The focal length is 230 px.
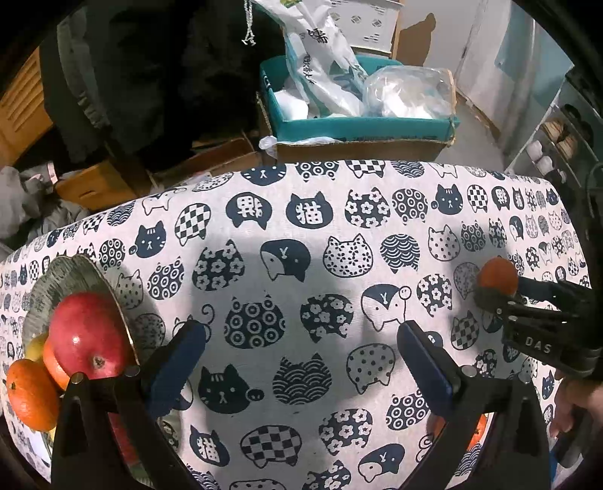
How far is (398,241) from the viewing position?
0.190 meters

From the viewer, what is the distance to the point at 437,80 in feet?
0.849

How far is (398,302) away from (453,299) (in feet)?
0.204

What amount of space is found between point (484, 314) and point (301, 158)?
32.4 cm

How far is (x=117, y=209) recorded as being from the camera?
0.188 metres

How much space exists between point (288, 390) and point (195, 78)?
1.635ft

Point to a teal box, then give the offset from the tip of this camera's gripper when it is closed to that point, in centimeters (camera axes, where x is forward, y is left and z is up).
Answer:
(362, 124), offset (16.4, -9.2, 22.6)

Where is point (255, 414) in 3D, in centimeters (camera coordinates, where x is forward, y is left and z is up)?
(11.9, 2.8, -10.1)

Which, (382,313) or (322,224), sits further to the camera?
(322,224)

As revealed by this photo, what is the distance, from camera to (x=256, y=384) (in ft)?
0.419

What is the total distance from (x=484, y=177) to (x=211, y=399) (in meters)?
0.357

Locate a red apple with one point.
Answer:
[85, 345]

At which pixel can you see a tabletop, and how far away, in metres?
[309, 226], 0.185 metres

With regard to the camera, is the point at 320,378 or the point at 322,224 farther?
the point at 322,224

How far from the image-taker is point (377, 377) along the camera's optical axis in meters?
0.146

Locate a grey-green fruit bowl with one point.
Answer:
(57, 275)

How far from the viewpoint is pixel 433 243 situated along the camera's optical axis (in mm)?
192

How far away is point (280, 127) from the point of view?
0.288 metres

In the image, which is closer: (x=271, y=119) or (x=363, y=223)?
(x=363, y=223)

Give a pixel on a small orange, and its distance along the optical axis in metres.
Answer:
(496,275), 0.154 metres

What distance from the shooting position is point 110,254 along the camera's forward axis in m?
0.177

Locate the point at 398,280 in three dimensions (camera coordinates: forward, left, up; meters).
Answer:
(0.178, -0.082, -0.021)
